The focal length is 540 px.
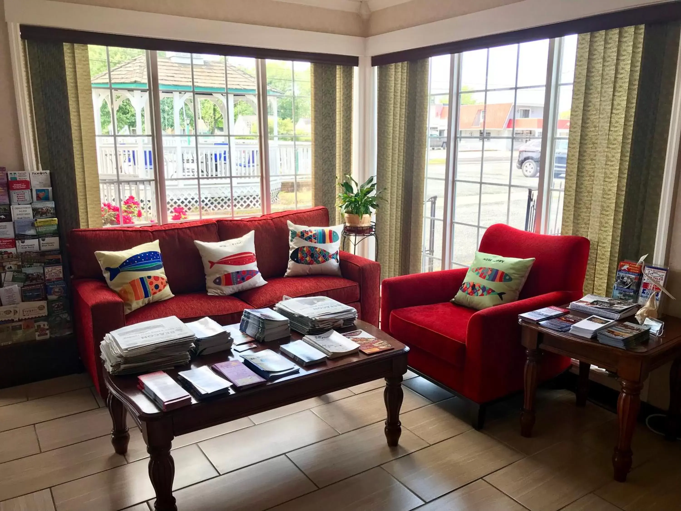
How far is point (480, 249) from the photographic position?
346 centimetres

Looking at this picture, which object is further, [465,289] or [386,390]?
[465,289]

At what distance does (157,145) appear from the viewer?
3.85m

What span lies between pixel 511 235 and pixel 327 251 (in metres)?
1.26

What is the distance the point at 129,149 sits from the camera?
3.76 metres

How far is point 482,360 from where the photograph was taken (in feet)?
8.79

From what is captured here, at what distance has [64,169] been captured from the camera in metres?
3.43

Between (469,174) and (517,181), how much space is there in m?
0.45

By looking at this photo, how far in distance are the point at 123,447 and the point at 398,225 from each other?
9.00 feet

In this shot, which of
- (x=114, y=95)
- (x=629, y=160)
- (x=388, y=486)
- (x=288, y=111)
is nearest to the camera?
(x=388, y=486)

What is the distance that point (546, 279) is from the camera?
3068mm

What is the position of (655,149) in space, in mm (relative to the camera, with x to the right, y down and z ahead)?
(1603, -537, 2729)

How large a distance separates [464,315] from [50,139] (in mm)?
2768

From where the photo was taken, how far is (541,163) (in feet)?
11.0

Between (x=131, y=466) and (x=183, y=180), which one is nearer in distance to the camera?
(x=131, y=466)

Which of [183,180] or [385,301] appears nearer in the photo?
[385,301]

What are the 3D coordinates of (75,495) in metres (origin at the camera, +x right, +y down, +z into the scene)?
(-1.12, 1.01, 2.26)

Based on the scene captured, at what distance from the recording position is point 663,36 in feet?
8.66

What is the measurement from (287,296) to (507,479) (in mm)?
1552

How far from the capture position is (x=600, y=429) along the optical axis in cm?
279

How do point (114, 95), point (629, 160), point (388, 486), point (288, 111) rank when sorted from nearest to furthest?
point (388, 486) < point (629, 160) < point (114, 95) < point (288, 111)

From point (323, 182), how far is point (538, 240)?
6.60 feet

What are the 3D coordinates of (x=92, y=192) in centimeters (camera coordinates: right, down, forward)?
(-165, -42, 357)
